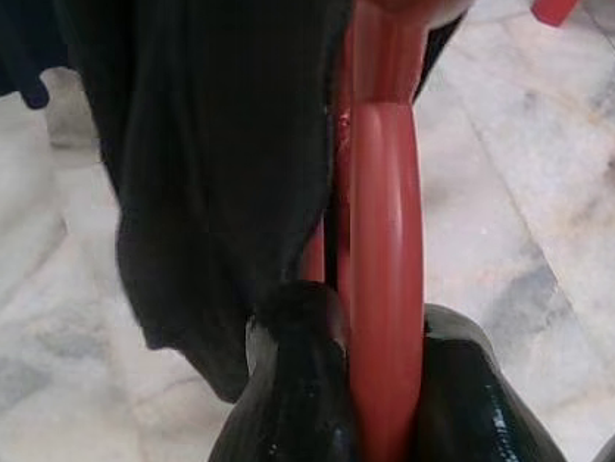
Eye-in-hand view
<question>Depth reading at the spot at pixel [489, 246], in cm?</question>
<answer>About 88.0 centimeters</answer>
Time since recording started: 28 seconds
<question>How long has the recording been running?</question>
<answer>It has been running for 28 seconds.</answer>
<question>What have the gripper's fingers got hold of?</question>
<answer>A red plastic piece, possibly a hanger</answer>
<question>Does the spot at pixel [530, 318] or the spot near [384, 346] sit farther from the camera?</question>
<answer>The spot at pixel [530, 318]</answer>
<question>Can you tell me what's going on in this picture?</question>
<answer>A gripper with shiny black fingers is closed around a smooth red plastic piece, with dark fabric hanging beside it above a pale marble-look floor.</answer>
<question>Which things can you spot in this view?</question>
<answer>I can see black gripper fingers, a red plastic piece, dark fabric, a marble-look tiled floor and a bit of another red object at the top right.</answer>
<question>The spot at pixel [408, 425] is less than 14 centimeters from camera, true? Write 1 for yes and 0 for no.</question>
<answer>1</answer>
